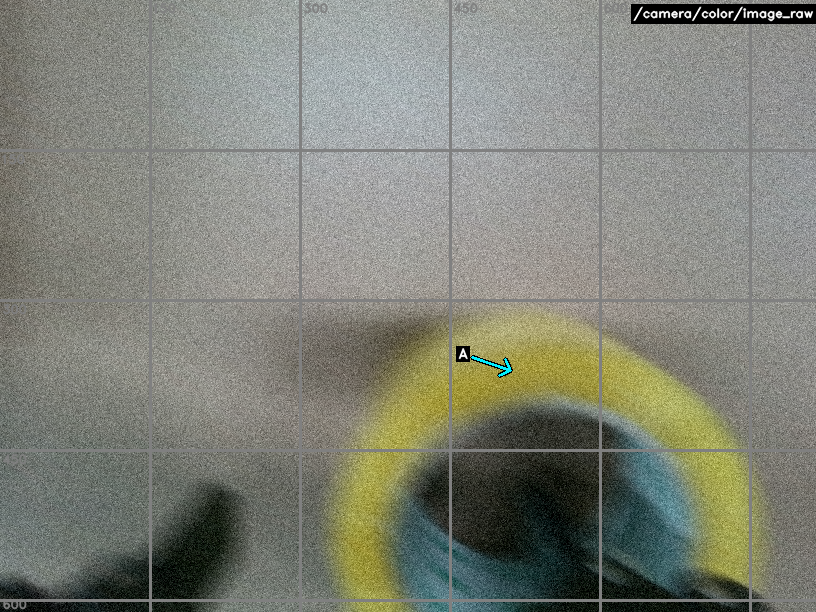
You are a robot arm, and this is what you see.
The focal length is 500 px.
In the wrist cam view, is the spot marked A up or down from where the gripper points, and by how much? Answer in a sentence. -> To line the gripper up with the spot marked A in its own frame, it must move 52 millimetres up.
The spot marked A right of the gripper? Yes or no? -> Yes
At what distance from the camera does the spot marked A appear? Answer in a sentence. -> The picture puts the spot marked A at a depth of 116 millimetres.
